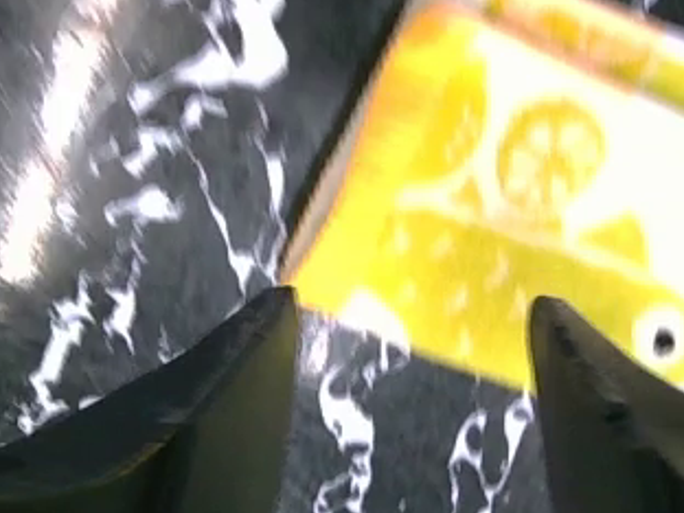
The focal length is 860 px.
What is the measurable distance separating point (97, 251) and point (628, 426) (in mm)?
221

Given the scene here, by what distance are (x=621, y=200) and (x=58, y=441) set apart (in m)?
0.227

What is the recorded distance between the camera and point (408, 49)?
0.243 metres

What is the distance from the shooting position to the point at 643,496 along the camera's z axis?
0.075 meters

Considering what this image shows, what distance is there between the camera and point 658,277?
0.941ft

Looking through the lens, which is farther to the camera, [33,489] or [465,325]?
[465,325]

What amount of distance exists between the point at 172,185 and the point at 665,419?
20.6 centimetres

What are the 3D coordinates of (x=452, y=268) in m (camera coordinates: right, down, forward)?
(0.035, 0.004, 0.269)

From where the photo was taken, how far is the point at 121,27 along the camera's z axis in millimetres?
251

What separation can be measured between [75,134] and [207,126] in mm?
39

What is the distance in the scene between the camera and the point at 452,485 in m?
0.323

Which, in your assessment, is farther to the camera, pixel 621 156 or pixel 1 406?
pixel 1 406

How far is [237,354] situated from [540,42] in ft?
0.579

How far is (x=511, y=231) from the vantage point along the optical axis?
10.69 inches

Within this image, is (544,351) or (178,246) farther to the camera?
(178,246)

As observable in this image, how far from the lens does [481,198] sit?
0.265m

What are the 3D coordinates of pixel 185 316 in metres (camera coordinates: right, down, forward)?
(-0.051, 0.019, 0.289)

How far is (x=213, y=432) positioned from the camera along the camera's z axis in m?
0.092

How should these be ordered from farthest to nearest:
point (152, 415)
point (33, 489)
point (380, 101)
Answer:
point (380, 101), point (152, 415), point (33, 489)

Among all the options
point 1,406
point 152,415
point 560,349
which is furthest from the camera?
point 1,406

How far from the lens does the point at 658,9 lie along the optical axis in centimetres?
25.4

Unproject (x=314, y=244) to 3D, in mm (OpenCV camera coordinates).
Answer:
(-8, -4, 260)

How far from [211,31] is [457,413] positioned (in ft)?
0.516
